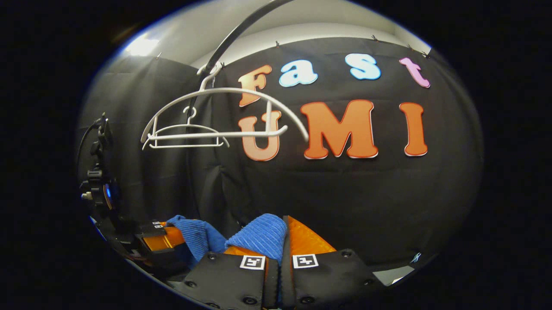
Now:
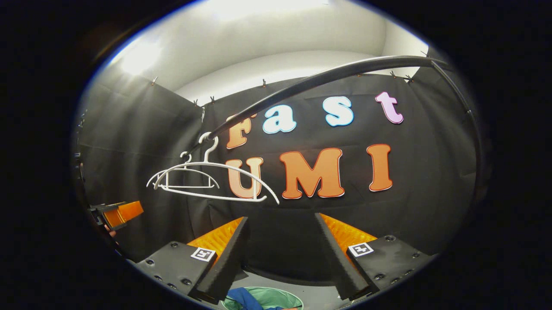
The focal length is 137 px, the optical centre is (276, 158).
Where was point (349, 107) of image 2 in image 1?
[374, 64]
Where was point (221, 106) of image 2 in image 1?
[232, 69]
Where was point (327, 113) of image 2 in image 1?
[351, 67]
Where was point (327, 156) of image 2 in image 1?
[356, 109]
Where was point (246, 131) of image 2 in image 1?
[261, 86]
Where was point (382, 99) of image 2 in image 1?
[406, 63]
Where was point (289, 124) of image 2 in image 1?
[309, 76]
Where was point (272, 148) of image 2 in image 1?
[291, 100]
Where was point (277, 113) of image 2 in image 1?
[294, 67]
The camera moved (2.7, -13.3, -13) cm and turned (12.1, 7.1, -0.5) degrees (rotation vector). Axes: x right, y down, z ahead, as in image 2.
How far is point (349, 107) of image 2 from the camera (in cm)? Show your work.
Same point in image 1: (374, 64)
Lens distortion: too large to triangulate
Estimated depth: about 80.0 cm
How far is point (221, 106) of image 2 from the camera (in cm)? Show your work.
Same point in image 1: (232, 69)
Lens distortion: too large to triangulate
Estimated depth: about 116.1 cm
